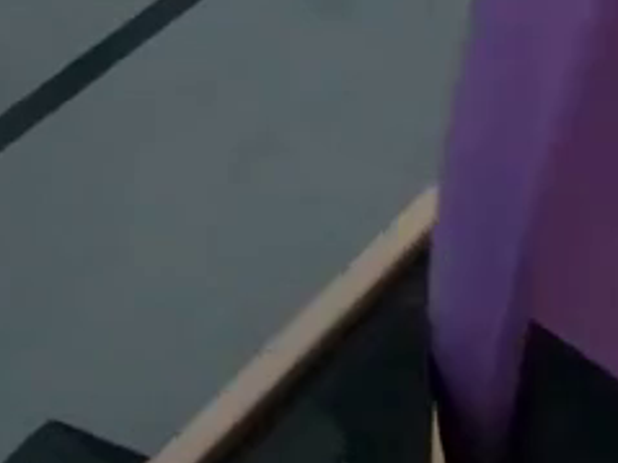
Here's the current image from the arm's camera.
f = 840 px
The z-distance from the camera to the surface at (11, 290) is 1.41 m.
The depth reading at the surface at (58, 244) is 1.45 m.
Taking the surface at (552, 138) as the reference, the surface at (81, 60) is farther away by 1.59 m.
